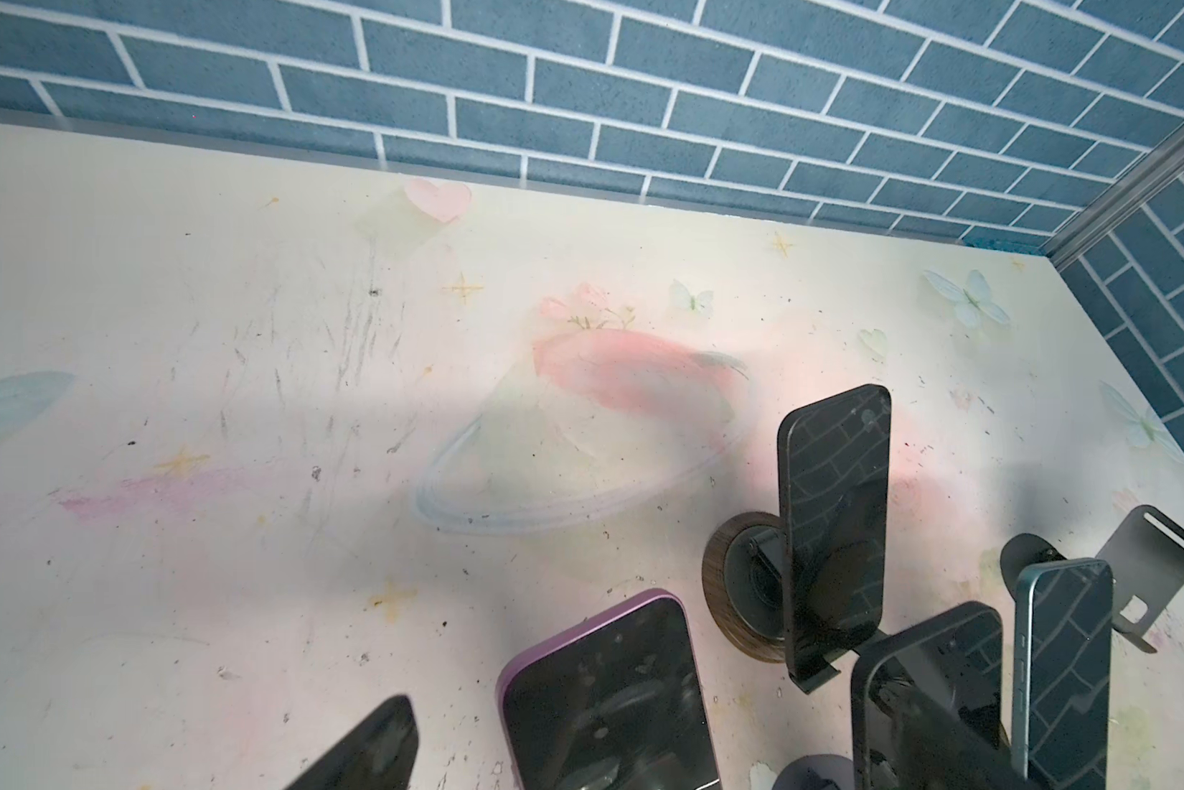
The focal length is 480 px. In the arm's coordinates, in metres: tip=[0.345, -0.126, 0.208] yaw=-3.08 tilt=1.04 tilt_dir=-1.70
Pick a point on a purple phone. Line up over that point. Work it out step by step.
Purple phone: at (614, 715)
Spot straight below the gripper: (574, 730)
Error right in the picture ≈ 0.014 m
Error up in the picture ≈ 0.004 m
Picture right, in the arm's axes = (cos(yaw), sin(yaw)) = (cos(-3.08), sin(-3.08)) = (-0.998, -0.062)
Picture up, in the arm's axes = (-sin(yaw), cos(yaw)) = (0.062, -0.998)
Move = error right · picture right + error up · picture up = 0.014 · (-0.998, -0.062) + 0.004 · (0.062, -0.998) = (-0.014, -0.005) m
New position = tip + move = (0.345, -0.126) + (-0.014, -0.005) = (0.331, -0.131) m
Distance to move = √((-0.014)² + (-0.005)²) = 0.015 m
Already lined up (within 0.02 m)? 0.015 < 0.02, so yes
